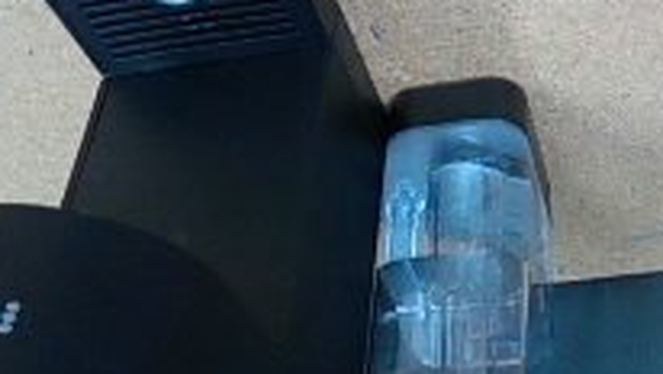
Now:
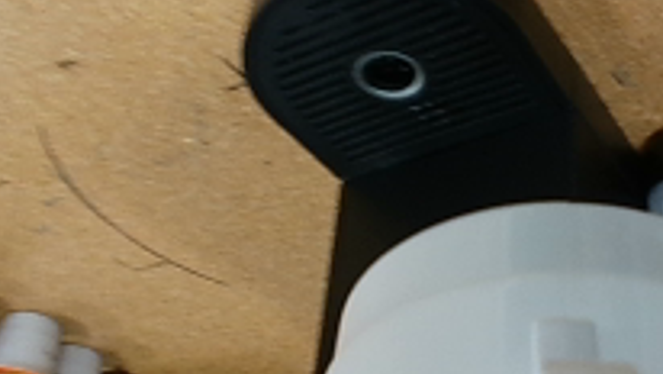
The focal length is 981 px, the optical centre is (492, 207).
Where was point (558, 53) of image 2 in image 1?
out of view
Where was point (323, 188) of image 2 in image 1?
[82, 90]
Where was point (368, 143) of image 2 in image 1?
[136, 43]
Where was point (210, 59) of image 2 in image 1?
out of view
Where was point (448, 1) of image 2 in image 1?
out of view
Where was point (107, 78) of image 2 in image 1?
out of view
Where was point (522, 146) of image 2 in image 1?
[280, 69]
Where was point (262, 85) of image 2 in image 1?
out of view
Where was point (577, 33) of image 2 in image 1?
out of view
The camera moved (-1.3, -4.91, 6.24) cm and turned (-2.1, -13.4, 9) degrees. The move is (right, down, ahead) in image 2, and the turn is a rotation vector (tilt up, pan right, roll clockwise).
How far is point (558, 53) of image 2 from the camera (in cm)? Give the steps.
Match in image 1: out of view, so can't triangulate
Depth ≈ 40.6 cm
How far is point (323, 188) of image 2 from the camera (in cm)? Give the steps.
Match in image 1: (82, 90)
Lens distortion: small
Without the rotation = (82, 90) rotated by (2.1, 13.4, -9) degrees = (315, 107)
Disparity in y = 107 - 188 = -81 px
Pixels from centre = 107 - 207 = -100 px
Depth = (focal length · move down - pixels from centre · move ahead) / disparity = (981 · (-4.91) - (-100) · 6.24) / (-81) = (-4816.71 - (-624)) / (-81) = -4192.71 / (-81) = 51.8 cm
